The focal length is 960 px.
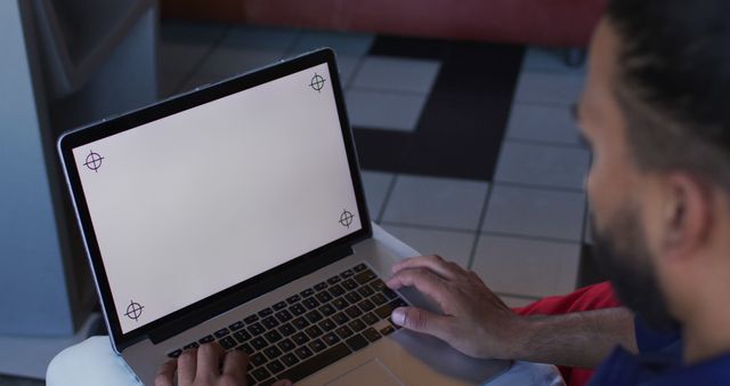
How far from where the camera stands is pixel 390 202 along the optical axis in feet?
8.48

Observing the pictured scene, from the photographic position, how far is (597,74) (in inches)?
28.9

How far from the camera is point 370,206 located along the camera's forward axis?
8.44ft

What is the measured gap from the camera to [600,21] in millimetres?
750

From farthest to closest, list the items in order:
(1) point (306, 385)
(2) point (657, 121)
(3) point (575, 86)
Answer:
(3) point (575, 86) > (1) point (306, 385) > (2) point (657, 121)

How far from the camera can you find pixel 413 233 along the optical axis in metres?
2.47

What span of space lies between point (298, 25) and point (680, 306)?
9.24ft

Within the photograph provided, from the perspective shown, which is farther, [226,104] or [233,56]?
[233,56]

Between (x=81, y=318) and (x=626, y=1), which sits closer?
(x=626, y=1)

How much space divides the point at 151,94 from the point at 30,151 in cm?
57

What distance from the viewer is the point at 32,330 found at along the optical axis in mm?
2115

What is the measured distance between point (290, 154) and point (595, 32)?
1.76ft

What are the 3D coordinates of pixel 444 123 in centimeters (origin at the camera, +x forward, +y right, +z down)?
(296, 24, -21)

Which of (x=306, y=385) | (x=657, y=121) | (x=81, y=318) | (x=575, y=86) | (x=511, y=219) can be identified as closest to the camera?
(x=657, y=121)

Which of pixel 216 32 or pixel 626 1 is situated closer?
pixel 626 1

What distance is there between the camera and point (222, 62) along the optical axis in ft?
11.0

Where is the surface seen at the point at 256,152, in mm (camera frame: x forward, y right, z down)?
(1177, -134, -50)

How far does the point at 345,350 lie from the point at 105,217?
0.31m

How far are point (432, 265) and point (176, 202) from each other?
1.04 ft

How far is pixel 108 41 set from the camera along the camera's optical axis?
2.16 m

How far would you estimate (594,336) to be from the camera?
1137mm

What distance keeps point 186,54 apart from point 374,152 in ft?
3.29

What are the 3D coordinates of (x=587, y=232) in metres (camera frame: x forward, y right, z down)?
(2.50, 0.58, 0.10)
